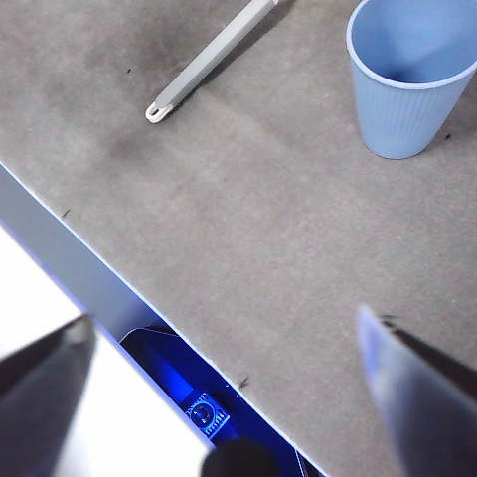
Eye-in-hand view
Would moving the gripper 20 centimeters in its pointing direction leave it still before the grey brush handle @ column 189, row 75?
yes
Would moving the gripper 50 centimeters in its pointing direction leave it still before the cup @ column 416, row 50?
no
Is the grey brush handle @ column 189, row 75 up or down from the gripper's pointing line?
up
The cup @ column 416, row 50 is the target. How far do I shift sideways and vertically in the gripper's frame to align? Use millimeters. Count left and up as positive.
-133, 81
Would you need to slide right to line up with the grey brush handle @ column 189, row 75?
no
